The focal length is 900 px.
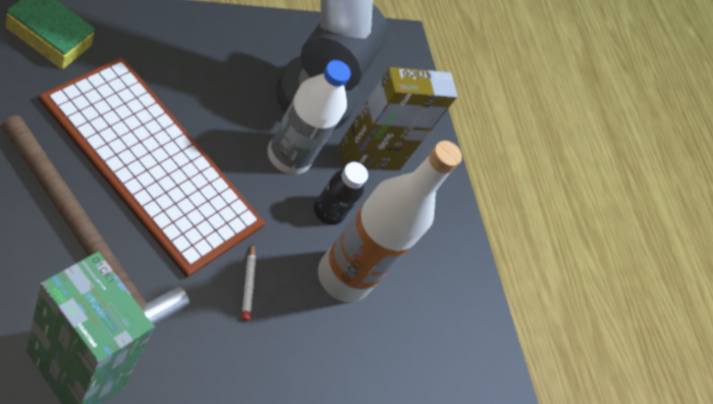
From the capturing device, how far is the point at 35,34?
45.47 inches

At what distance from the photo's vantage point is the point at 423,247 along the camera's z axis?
1.255 m

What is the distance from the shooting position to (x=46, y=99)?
1.131 metres

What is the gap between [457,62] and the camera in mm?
2805

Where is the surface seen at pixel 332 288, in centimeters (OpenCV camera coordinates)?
(-3.0, 10.9, 115.0)

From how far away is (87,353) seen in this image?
2.727 feet

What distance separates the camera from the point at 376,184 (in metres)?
1.280

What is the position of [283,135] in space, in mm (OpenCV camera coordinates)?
(-95, -87, 1183)

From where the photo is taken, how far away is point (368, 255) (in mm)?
1067

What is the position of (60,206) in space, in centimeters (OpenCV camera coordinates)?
(-34.9, 0.5, 106.0)

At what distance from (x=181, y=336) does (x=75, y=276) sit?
23.3 cm

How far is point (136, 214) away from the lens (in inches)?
43.47

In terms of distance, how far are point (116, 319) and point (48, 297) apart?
0.218 ft

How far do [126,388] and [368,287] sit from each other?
317 mm

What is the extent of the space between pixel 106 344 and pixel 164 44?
21.99 inches

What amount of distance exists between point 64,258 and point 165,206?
0.137 meters

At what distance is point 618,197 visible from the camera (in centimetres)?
277.4

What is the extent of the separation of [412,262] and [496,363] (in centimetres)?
17.4
